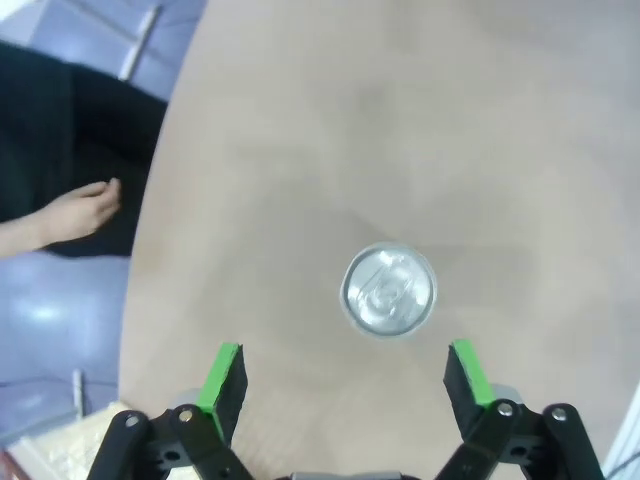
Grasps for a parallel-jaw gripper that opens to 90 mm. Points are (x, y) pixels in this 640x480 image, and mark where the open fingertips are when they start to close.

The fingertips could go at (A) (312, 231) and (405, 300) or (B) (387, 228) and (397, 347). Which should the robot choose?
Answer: B

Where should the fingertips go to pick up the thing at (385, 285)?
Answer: [[346, 251], [435, 328]]

